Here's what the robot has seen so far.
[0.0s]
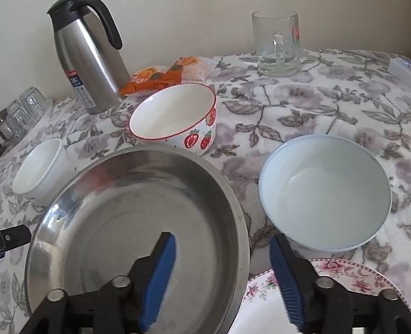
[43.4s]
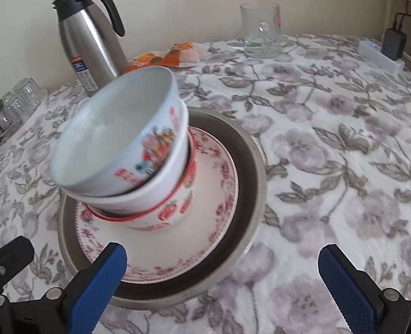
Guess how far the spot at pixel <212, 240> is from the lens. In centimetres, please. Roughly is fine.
18
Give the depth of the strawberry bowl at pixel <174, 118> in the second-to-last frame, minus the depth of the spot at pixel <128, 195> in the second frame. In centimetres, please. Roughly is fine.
20
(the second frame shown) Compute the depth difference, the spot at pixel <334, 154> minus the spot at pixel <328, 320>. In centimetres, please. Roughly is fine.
11
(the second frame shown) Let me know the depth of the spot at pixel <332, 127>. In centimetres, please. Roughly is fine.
29
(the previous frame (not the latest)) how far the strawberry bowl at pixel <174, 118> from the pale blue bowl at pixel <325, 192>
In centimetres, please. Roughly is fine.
24
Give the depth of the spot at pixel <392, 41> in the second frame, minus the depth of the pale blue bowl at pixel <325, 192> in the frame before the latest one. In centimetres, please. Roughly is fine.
11
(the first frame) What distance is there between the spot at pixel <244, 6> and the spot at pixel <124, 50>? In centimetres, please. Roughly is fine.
32
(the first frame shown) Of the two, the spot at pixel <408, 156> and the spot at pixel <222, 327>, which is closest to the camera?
spot at pixel <222, 327>
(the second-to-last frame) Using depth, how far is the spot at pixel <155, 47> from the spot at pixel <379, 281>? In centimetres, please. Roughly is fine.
62
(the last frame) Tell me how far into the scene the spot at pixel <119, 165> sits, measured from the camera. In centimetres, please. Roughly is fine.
12
